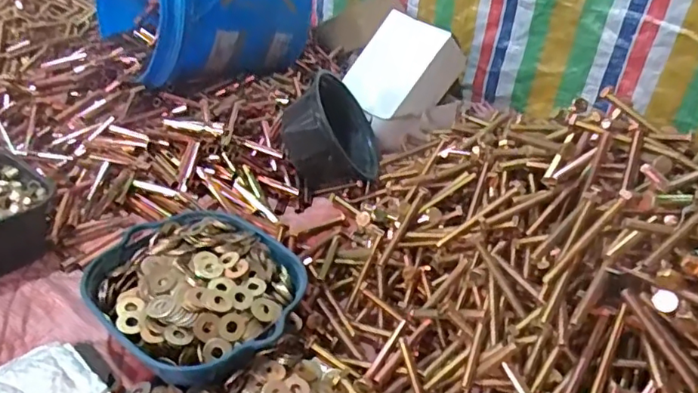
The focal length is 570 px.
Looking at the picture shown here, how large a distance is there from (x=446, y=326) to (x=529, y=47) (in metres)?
0.625

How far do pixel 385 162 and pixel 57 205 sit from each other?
0.437m

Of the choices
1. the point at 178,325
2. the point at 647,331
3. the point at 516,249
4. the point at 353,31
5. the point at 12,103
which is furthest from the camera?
the point at 353,31

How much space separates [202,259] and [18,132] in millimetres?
454

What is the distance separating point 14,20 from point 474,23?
0.839 m

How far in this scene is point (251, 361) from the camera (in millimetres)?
538

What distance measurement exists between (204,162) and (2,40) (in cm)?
50.7

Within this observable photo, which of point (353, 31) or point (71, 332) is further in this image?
point (353, 31)

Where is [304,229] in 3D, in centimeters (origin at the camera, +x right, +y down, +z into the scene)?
(-5.8, 4.2, 73.0)

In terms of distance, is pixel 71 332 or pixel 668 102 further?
pixel 668 102

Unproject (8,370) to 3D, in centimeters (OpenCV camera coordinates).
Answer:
(-30.5, 15.6, 50.8)

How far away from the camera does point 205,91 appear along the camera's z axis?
2.987 feet

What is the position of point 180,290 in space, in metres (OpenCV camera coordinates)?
(-0.154, 0.086, 0.521)

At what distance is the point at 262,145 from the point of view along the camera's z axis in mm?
815

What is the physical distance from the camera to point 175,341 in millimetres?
497

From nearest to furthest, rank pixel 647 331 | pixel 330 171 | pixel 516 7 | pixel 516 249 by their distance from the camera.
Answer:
pixel 647 331, pixel 516 249, pixel 330 171, pixel 516 7

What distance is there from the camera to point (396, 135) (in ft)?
2.973

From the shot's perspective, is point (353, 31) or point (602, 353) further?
point (353, 31)

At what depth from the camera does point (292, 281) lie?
579 mm

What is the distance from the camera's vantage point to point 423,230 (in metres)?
0.646

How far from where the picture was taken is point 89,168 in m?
0.740

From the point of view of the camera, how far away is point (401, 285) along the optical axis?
0.646m

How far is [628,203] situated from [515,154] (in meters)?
0.135
